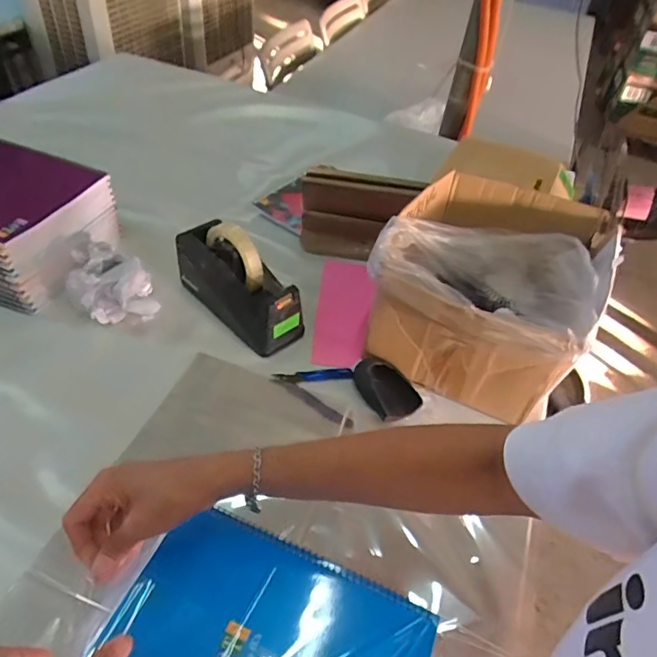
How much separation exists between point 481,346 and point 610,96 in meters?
2.447

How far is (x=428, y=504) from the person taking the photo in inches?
15.79

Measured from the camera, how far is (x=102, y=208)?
2.474ft

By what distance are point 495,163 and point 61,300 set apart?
2.855 ft

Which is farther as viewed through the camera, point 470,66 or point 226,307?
point 470,66

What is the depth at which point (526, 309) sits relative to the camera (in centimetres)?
71.6

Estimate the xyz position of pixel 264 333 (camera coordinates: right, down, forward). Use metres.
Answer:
(-0.084, 0.007, 0.677)

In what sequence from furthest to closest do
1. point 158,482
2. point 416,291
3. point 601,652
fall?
point 416,291 → point 158,482 → point 601,652

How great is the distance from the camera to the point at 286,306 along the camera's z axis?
0.656 m

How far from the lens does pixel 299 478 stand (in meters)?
0.398

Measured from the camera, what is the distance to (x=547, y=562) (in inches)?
20.91

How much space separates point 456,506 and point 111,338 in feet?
1.677

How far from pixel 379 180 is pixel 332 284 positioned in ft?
0.552

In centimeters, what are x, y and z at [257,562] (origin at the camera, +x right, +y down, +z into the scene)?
(-6.3, 20.7, 45.7)

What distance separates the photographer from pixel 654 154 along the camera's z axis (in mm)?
2074

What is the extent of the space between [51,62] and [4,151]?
1.029 meters

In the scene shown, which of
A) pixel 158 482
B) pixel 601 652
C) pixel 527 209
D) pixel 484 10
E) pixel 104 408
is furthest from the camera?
pixel 484 10

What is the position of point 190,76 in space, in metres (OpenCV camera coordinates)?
(-0.323, -0.592, 1.214)

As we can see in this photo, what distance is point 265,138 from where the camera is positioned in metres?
1.114

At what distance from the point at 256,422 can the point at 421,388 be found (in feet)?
0.718

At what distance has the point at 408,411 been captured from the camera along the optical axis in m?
0.629

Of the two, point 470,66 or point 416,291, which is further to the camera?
point 470,66
